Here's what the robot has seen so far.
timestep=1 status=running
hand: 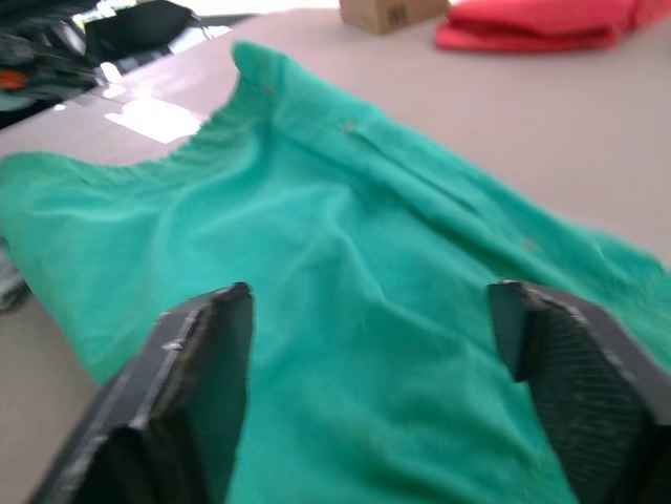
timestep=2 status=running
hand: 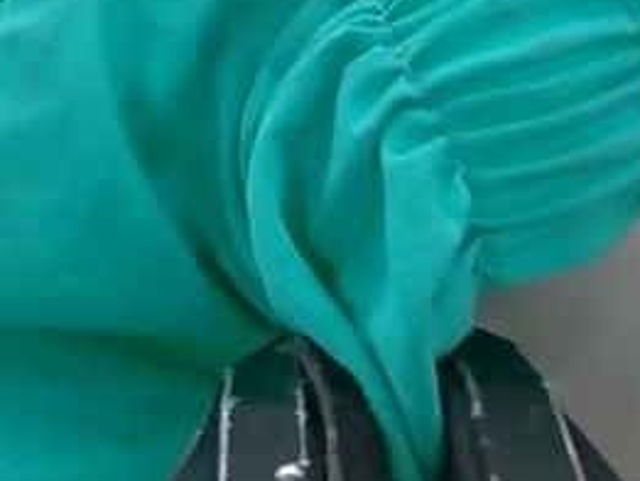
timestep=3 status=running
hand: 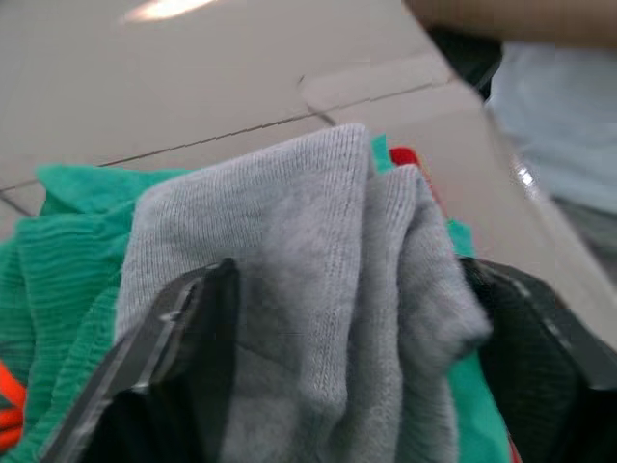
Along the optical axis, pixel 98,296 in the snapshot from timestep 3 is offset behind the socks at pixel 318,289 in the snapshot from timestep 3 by 2.6 cm.
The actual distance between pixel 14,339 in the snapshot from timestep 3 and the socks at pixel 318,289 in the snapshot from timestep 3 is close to 9.1 cm.
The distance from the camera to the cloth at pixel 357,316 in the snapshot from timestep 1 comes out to 16.9 cm.
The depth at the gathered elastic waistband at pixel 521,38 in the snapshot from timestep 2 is 8.1 cm.
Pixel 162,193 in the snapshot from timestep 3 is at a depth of 11.3 cm.
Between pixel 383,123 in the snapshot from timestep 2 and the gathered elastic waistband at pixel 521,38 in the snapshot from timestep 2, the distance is 1.3 cm.
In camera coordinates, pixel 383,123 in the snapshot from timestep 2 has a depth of 8.2 cm.
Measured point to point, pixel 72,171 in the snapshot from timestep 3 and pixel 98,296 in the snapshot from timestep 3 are 5.1 cm apart.
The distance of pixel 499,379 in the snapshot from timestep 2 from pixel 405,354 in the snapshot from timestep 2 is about 0.7 cm.
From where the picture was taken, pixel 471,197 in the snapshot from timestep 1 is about 19.7 cm away.
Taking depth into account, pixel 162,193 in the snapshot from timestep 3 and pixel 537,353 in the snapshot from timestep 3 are 10.2 cm apart.
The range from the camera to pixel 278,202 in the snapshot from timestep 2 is 8.7 cm.
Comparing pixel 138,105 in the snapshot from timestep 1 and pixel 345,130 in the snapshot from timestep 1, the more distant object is pixel 138,105 in the snapshot from timestep 1.
